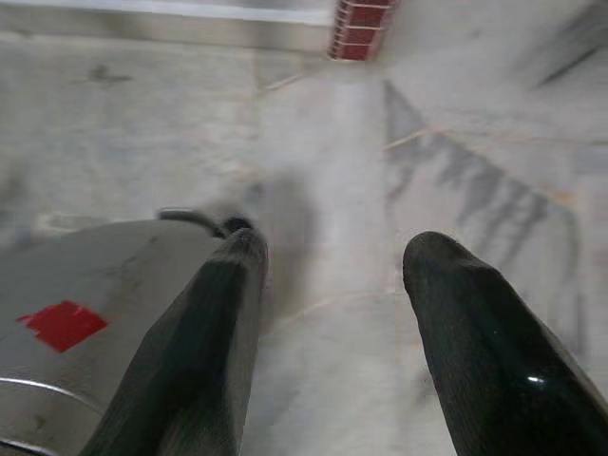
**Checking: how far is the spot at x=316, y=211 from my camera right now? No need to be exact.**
The distance from the camera to the spot at x=316, y=211 is 63 cm.

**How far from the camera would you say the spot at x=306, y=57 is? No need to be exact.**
The distance between the camera and the spot at x=306, y=57 comes out to 63 cm.

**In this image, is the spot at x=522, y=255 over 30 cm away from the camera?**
Yes.

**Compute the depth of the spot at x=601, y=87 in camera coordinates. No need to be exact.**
Relative to the camera, the spot at x=601, y=87 sits at a depth of 71 cm.

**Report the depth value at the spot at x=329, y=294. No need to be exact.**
From where the picture was taken, the spot at x=329, y=294 is about 63 cm away.

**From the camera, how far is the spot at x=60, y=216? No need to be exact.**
The spot at x=60, y=216 appears at a camera distance of 63 cm.

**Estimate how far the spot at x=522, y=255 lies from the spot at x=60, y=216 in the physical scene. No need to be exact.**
The spot at x=522, y=255 lies at a distance from the spot at x=60, y=216 of about 77 cm.

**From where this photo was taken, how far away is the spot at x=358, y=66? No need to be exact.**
The estimated depth of the spot at x=358, y=66 from the camera is 63 cm.

